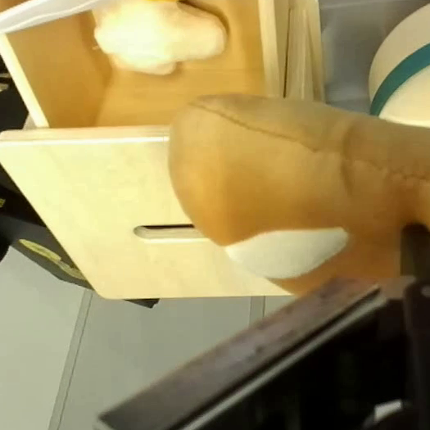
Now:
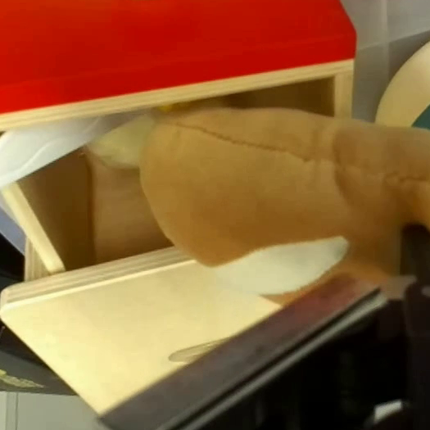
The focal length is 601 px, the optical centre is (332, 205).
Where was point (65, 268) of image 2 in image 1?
[51, 127]
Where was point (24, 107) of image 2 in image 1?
out of view
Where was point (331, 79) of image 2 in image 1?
out of view
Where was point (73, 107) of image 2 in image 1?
out of view
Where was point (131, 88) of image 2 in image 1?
out of view
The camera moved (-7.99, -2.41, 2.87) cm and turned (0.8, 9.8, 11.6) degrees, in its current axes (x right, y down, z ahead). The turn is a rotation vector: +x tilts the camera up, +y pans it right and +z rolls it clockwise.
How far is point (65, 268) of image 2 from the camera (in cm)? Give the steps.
Same point in image 1: (51, 127)
Lens distortion: small
Without the rotation = (51, 127) rotated by (-0.8, -9.8, -11.6) degrees = (-96, 203)
Shift in x = -96 − 65 = -161 px
Pixels from centre = -96 − 332 = -428 px
Depth = (focal length × move right − pixels from centre × move ahead) ÷ shift = (601 × (-7.99) − (-428) × 2.87) ÷ (-161) = (-4801.99 − (-1228.36)) ÷ (-161) = -3573.63 ÷ (-161) = 22.2 cm
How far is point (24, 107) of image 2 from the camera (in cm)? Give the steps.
Same point in image 1: out of view, so can't triangulate
Estimated depth ≈ 16.8 cm
